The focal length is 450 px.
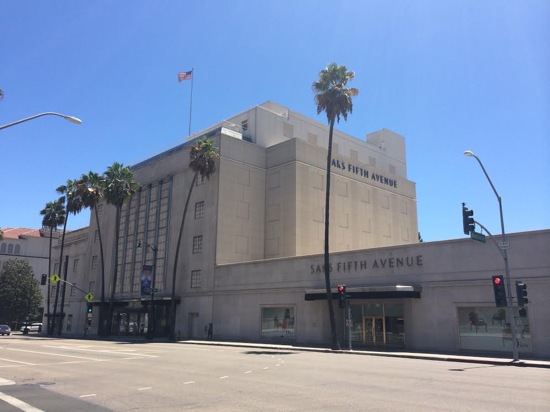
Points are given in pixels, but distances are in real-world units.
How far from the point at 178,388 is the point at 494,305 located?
2085cm

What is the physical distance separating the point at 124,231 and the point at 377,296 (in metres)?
37.0

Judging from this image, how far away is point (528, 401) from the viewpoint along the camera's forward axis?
34.6ft

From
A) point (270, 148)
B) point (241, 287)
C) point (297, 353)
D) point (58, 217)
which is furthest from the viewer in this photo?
point (58, 217)

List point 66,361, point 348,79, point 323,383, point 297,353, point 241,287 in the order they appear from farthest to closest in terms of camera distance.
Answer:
point 241,287
point 348,79
point 297,353
point 66,361
point 323,383

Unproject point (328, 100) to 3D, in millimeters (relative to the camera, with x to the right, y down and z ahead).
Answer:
(3954, -7765, 33438)

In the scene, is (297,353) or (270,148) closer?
(297,353)

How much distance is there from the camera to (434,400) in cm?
1063

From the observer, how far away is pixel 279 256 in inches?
1821

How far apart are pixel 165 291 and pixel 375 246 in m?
25.0

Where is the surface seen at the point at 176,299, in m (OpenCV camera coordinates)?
(-10.13, 9.65, 46.69)

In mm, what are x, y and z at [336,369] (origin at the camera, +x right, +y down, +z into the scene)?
(2393, 6336, 17531)

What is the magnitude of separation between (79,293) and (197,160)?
33336 millimetres

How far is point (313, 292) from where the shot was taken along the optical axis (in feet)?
114

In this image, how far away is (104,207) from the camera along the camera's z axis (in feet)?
206

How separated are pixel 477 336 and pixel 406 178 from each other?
4210 centimetres

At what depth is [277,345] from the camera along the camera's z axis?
3462 cm

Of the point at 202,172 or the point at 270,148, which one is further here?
the point at 270,148

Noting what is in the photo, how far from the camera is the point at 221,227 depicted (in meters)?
45.1

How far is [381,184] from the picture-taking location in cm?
5791

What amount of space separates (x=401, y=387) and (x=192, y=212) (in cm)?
3799

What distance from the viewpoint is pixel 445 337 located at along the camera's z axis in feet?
92.7

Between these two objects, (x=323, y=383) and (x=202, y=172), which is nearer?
(x=323, y=383)
